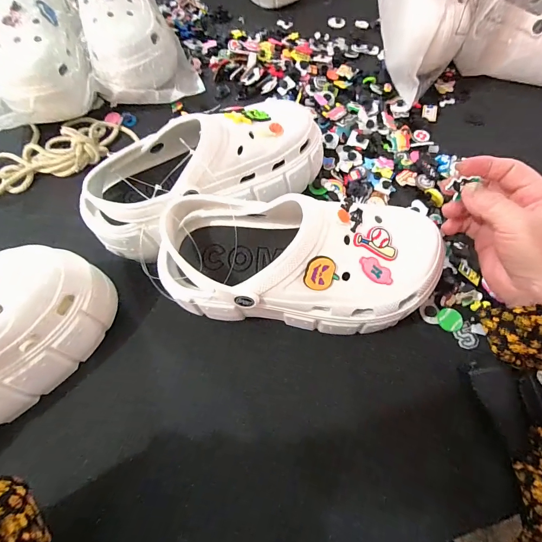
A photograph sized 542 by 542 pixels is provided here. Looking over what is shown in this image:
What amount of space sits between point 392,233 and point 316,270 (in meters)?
0.07

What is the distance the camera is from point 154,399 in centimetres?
31.3

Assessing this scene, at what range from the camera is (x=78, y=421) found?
31.1cm

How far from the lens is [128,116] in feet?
1.52

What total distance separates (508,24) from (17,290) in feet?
2.13

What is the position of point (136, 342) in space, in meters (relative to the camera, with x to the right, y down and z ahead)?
(-0.130, 0.070, 0.336)

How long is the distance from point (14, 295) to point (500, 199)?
1.245 ft

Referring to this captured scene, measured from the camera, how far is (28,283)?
0.885 ft

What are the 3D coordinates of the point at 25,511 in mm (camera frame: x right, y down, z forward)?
(-129, 127, 190)

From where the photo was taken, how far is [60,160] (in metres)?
0.42

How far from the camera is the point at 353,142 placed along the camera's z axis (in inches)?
16.29

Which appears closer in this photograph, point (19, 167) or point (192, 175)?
point (192, 175)

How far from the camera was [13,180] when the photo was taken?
0.42m

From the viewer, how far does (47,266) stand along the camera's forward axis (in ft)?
0.90

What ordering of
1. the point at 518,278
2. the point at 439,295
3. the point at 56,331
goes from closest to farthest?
the point at 518,278, the point at 56,331, the point at 439,295

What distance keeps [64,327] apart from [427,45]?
495 mm

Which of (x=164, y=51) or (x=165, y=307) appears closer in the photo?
(x=165, y=307)

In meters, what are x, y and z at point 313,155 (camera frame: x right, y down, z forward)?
(0.048, -0.127, 0.350)

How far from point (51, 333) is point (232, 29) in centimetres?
54.1

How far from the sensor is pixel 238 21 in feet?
1.87

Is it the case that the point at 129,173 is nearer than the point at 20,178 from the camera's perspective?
Yes

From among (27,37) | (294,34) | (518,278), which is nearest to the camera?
(518,278)

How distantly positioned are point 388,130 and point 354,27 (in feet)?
0.87
